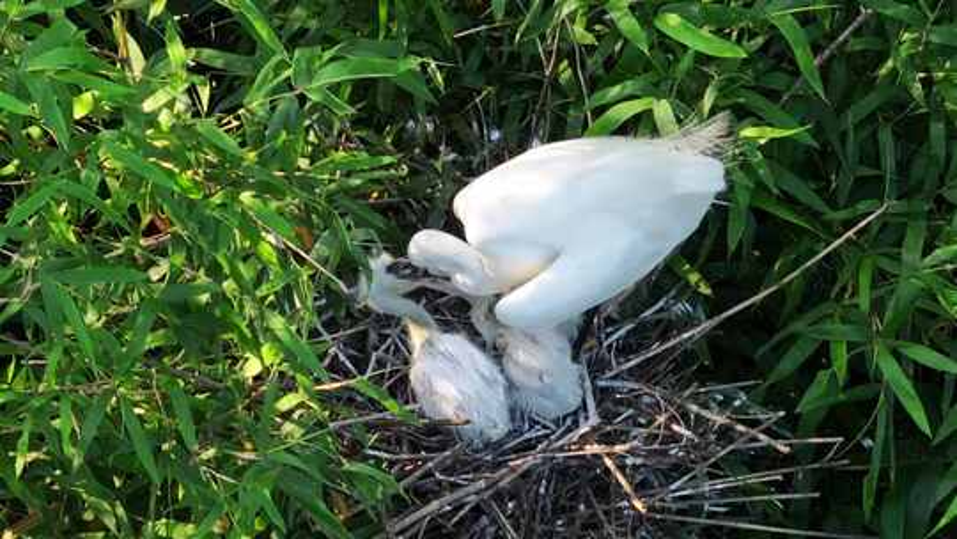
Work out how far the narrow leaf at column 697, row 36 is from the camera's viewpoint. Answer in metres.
~3.069m
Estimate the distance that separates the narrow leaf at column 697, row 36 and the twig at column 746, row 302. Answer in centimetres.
~38.5cm
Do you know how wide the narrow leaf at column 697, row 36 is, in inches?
~1.0in
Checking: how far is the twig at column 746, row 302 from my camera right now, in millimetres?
~3223mm
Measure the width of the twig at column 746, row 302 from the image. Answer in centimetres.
~0.7cm
